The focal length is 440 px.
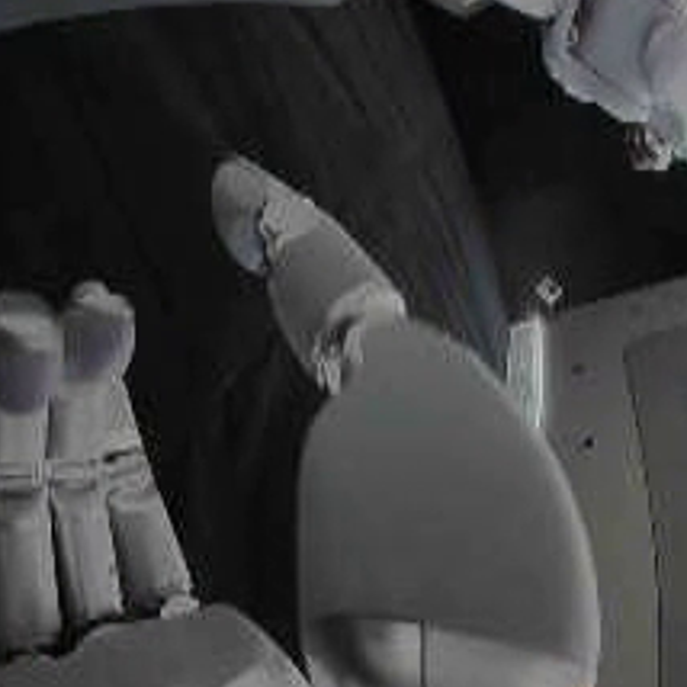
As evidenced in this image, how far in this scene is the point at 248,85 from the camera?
100.4cm

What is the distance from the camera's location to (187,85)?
0.820 meters

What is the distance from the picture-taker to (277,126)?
1101mm

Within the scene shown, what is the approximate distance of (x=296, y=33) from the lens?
4.082ft

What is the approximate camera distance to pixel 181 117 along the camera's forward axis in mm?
796
